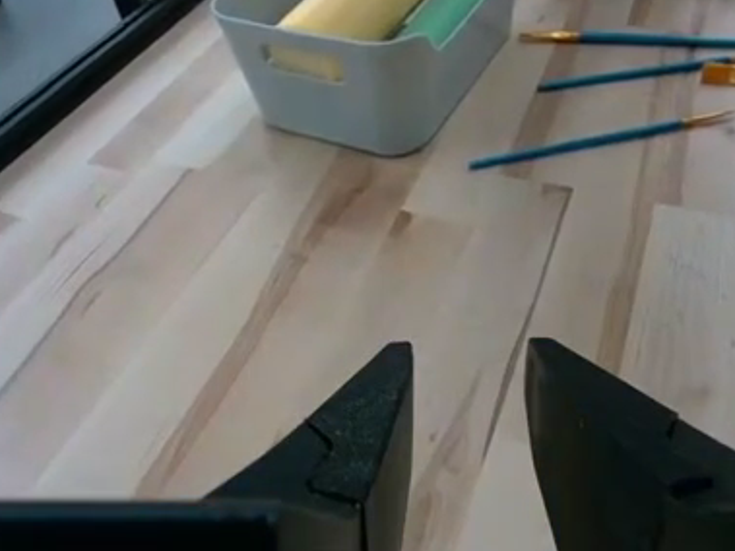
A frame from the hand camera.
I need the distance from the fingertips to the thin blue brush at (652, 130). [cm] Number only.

31.6

